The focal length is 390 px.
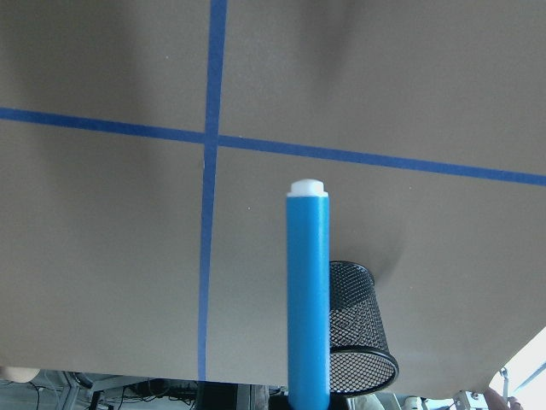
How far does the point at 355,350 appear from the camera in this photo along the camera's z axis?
318mm

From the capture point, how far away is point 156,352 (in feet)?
1.663

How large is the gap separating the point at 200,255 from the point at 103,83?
182 mm

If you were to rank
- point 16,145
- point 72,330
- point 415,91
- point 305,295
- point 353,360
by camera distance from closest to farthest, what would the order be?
point 305,295 → point 415,91 → point 16,145 → point 353,360 → point 72,330

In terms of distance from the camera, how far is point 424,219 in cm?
35.1

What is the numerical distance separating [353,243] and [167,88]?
215 mm

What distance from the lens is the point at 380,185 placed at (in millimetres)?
326

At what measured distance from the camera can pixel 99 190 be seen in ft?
1.093

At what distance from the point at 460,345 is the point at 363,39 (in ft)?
1.343

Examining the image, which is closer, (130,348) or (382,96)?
(382,96)

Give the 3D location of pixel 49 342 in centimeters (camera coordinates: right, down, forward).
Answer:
(-28.3, 17.6, 49.5)

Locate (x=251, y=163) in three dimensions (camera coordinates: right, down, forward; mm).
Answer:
(-17, -32, 313)

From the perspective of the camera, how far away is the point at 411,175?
0.319 m

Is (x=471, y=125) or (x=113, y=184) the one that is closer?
(x=471, y=125)

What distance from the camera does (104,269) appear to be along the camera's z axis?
1.312ft

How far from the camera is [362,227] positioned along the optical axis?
0.358m

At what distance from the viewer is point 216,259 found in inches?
15.26

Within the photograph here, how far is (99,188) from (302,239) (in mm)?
265

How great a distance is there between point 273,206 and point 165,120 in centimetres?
11.5

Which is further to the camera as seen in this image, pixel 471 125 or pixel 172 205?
pixel 172 205

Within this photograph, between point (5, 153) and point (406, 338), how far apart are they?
0.460 m

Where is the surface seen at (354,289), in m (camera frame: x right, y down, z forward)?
(0.077, 0.082, 0.373)

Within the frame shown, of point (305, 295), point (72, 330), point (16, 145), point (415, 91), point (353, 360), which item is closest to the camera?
point (305, 295)
